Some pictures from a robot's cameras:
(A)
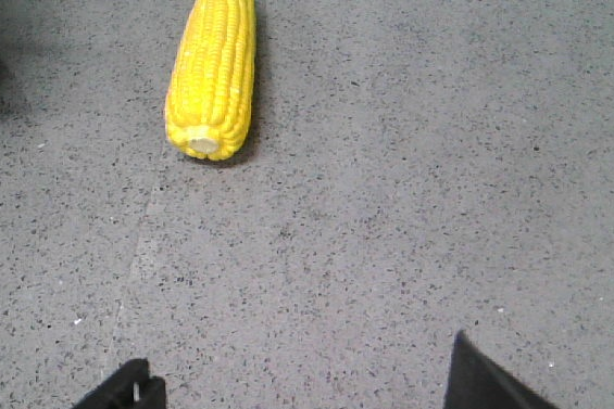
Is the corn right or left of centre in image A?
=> left
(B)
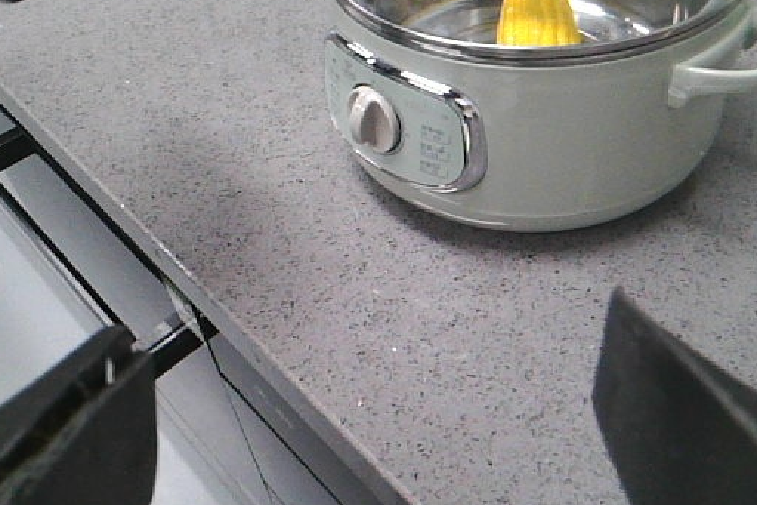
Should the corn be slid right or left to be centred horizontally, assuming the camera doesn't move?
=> left
